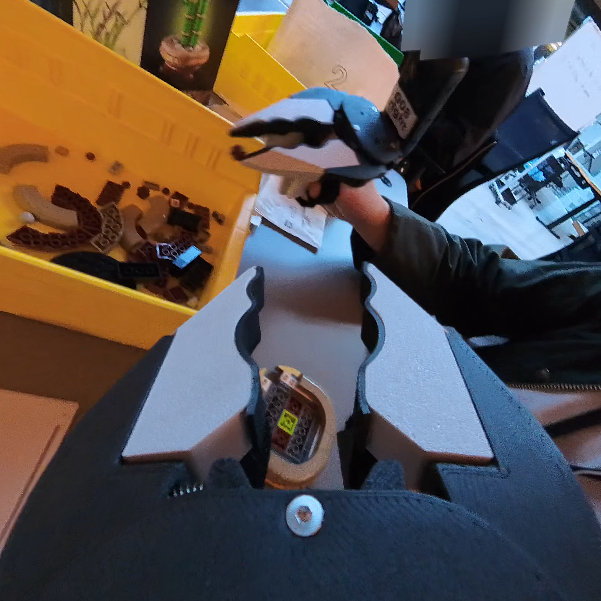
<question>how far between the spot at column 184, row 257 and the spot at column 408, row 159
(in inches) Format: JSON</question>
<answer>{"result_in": 37.4}</answer>
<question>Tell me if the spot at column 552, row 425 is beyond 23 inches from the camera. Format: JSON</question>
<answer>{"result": false}</answer>
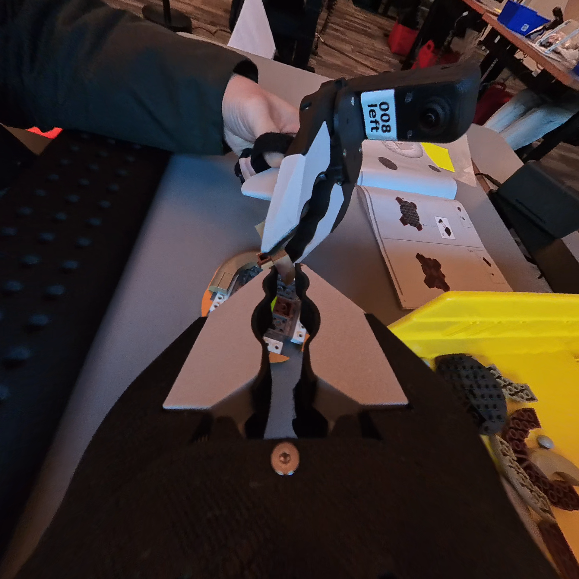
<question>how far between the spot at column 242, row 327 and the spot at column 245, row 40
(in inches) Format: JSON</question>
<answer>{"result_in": 64.1}</answer>
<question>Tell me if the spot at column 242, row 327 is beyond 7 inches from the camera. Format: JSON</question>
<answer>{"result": false}</answer>
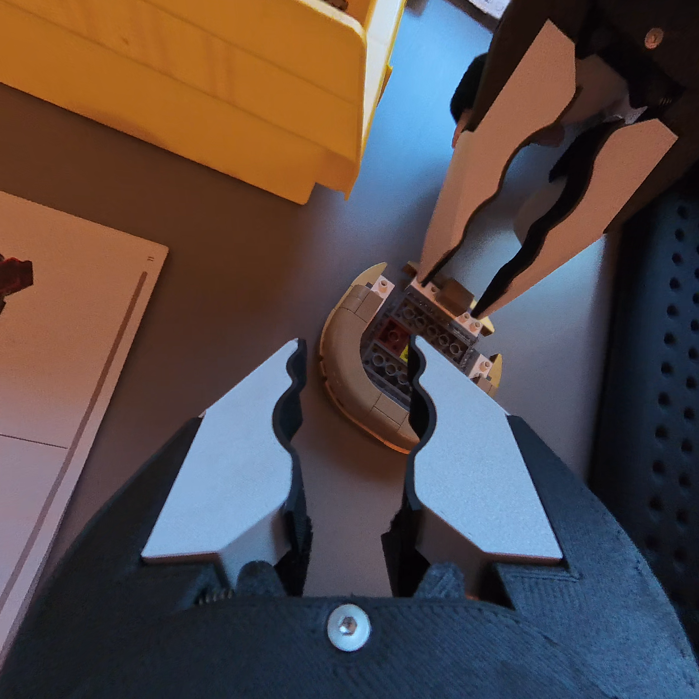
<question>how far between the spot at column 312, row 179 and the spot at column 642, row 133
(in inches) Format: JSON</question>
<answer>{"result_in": 5.3}</answer>
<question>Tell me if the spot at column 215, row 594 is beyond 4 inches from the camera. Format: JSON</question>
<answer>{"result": false}</answer>
